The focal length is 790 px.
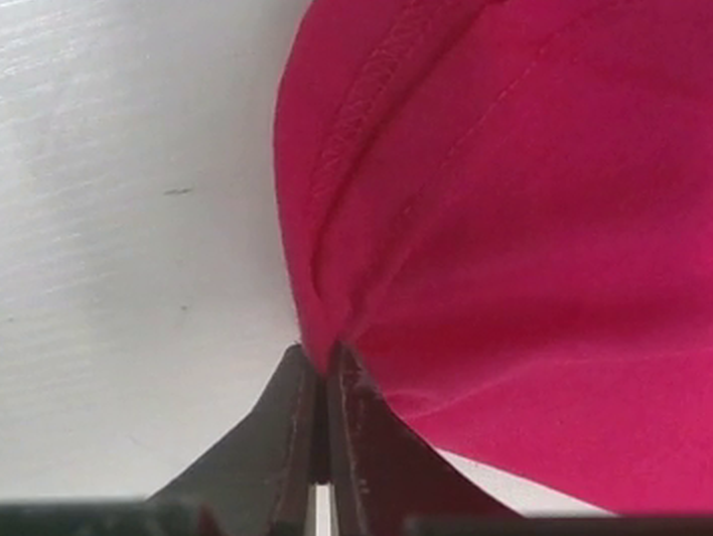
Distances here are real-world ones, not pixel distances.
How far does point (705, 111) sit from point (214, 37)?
0.087 meters

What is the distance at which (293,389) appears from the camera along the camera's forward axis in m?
0.116

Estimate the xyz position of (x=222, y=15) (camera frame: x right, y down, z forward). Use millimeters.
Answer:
(-22, -41, 126)

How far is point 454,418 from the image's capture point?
0.176 metres

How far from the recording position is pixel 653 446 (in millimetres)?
191

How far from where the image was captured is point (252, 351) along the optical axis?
0.169 m

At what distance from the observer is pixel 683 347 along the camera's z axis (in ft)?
0.551

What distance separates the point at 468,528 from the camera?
1.26 inches

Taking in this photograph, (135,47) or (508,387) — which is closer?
(135,47)

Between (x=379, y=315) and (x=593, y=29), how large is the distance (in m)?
0.065

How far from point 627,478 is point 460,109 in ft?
0.370

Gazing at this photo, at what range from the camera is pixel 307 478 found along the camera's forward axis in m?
0.086

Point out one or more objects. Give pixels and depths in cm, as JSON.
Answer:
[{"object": "t-shirt", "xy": [649, 140], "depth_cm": 14.2}]

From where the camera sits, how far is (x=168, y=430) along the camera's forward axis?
18.0cm

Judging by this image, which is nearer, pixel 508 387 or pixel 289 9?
pixel 289 9

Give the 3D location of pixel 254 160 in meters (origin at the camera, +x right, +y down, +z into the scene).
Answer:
(-0.019, -0.020, 0.142)

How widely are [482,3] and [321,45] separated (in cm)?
2.7
